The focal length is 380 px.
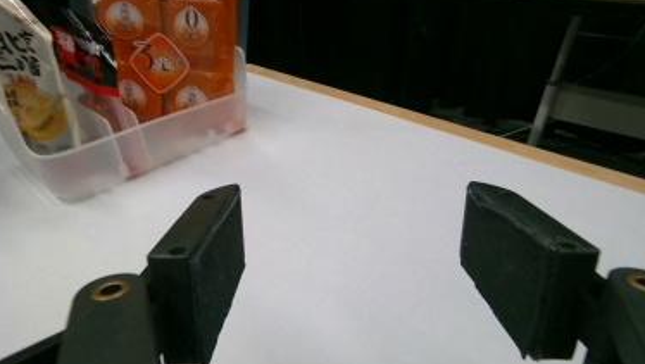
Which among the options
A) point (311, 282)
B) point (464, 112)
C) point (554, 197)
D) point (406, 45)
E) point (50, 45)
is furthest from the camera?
point (464, 112)

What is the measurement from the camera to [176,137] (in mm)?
380

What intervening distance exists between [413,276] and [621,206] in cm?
21.7

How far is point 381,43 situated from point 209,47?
136.7 cm

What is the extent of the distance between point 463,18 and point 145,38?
6.709 feet

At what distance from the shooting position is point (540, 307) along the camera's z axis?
0.231ft

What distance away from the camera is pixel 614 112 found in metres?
1.423

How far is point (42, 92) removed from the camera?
0.323 metres

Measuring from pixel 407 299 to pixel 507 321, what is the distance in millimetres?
172

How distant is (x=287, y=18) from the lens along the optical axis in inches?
60.03

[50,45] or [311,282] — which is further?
[50,45]

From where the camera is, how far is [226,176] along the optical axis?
36.8 centimetres

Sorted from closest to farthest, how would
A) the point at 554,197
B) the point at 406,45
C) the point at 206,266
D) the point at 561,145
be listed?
the point at 206,266 < the point at 554,197 < the point at 406,45 < the point at 561,145

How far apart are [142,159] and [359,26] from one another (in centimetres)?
147.0

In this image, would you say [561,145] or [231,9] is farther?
[561,145]

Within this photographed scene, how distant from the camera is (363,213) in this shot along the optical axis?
323 mm

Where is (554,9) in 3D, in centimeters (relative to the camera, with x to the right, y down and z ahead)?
(55.5, -41.3, 89.2)

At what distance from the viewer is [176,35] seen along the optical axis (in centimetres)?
39.8

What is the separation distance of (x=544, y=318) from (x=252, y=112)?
0.466 meters

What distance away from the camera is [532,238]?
7.3cm

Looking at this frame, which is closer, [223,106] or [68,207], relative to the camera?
[68,207]

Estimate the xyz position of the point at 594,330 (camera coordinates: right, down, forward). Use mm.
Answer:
(48, 26, 66)

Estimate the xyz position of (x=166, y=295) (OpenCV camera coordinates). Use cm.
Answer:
(-2.9, 2.1, 6.8)
